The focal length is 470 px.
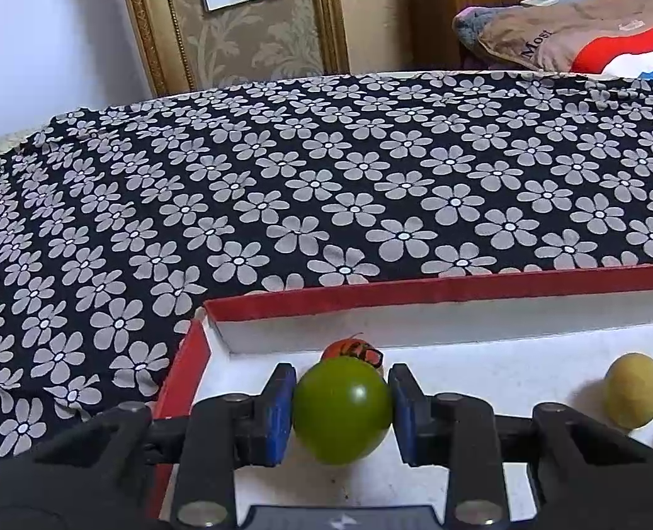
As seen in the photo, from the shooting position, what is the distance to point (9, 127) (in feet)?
2.250

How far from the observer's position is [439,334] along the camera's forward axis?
19.3cm

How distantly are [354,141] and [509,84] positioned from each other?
182 millimetres

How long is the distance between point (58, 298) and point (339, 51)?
826 mm

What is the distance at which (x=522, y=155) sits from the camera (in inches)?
12.32

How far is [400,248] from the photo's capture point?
259mm

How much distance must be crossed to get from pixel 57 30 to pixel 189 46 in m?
0.256

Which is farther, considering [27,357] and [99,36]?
[99,36]

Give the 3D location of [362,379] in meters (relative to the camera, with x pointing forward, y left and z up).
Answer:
(0.135, -0.010, -0.034)

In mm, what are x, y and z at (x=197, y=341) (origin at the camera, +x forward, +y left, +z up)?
(183, 52, -31)

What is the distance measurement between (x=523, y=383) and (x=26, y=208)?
1.400 feet

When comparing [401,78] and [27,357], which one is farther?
[401,78]

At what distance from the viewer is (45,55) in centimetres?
67.6

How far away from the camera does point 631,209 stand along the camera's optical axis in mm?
257

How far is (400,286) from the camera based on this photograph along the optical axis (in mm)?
182

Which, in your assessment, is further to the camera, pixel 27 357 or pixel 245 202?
pixel 245 202

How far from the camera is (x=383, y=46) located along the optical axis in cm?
102.4

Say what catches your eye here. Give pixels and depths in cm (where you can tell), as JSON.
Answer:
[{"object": "red tomato", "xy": [346, 347]}, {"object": "green tomato", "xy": [343, 410], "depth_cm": 13.0}, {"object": "red-rimmed white tray", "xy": [503, 287], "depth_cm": 17.9}]
